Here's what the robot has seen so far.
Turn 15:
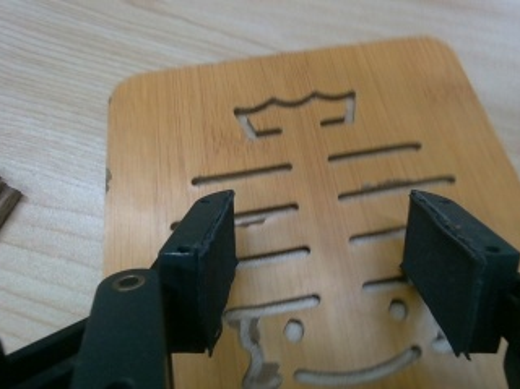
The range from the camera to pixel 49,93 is 5.8 in.
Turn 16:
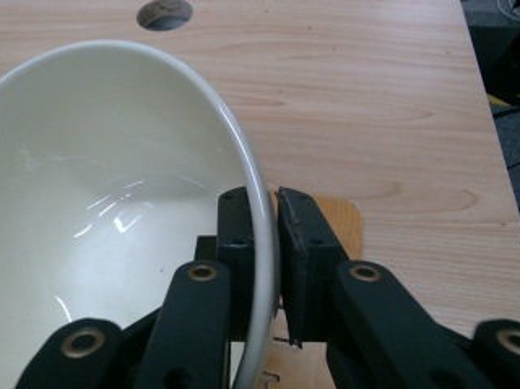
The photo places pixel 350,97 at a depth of 9.9 in.
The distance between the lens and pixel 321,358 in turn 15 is 3.8 in.
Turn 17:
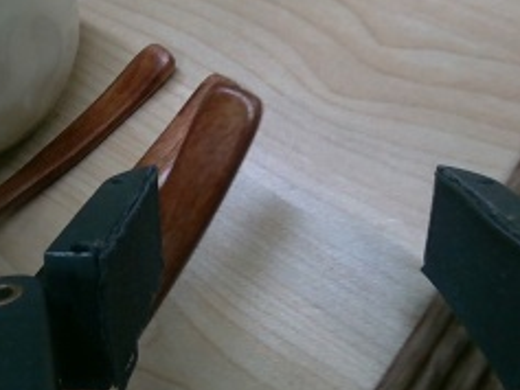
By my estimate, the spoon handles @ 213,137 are 4.2 in from the camera.
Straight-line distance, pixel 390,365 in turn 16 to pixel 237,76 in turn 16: 9.5 in.
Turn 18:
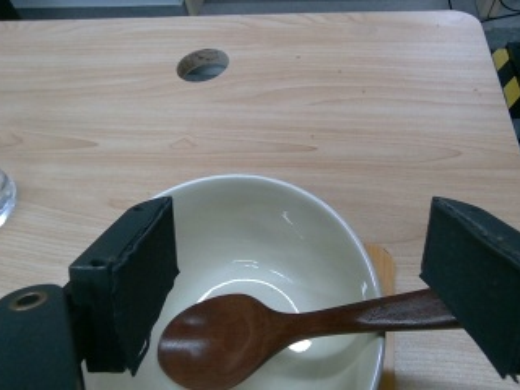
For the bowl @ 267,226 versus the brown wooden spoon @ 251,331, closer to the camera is the brown wooden spoon.
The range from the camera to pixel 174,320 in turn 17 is 5.3 in.
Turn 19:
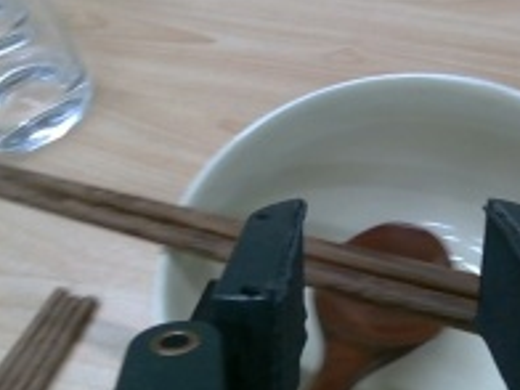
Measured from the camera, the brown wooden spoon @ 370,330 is 5.6 in away.
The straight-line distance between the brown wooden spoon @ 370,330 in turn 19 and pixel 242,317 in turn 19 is 3.0 in.
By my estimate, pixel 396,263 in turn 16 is 7.4 in from the camera.
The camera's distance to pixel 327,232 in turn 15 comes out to 4.4 in.
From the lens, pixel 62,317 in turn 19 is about 8.9 in away.
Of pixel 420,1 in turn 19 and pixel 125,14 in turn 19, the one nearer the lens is pixel 420,1 in turn 19.
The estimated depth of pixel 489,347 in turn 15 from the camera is 2.4 in.
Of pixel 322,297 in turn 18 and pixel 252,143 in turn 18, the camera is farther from pixel 252,143 in turn 18.
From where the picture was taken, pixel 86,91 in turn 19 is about 11.9 in away.
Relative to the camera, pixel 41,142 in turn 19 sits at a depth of 11.5 in.
